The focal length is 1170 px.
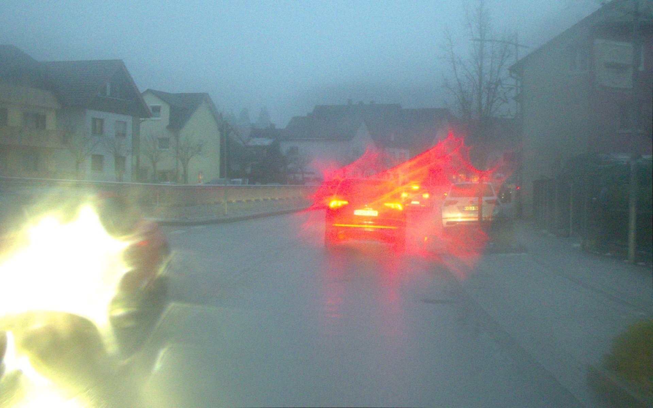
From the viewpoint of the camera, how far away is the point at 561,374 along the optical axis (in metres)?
9.14

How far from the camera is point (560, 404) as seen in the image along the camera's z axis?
818cm

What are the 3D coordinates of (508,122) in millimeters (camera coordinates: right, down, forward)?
(4165, -1741, 26373)

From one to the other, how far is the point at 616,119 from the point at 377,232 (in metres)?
29.9

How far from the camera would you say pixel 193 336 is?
11.0 m

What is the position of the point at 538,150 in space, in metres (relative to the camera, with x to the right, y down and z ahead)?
(10.03, -2.32, 54.54)

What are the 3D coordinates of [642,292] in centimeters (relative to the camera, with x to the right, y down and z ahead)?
(419, 121, 1535)

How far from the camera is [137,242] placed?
11921 millimetres

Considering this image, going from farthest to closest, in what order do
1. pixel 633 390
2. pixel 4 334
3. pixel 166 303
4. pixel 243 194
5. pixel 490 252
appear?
pixel 243 194
pixel 490 252
pixel 166 303
pixel 4 334
pixel 633 390

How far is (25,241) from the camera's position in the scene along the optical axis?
35.1ft

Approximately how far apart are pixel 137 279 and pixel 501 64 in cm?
1598

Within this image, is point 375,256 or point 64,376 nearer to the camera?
point 64,376

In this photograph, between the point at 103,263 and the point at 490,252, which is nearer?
the point at 103,263

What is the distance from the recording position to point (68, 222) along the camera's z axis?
10685 millimetres

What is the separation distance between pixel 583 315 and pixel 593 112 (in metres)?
42.1

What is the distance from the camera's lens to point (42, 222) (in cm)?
1051

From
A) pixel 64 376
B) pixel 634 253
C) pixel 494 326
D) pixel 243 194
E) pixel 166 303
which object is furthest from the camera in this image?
pixel 243 194

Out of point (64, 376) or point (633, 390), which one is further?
point (64, 376)

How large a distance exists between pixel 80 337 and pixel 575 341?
4.56 meters

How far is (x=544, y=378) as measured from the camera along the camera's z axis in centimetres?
911

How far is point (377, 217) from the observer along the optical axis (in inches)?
982

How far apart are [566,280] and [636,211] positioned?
6.97 m

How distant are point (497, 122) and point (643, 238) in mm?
5856
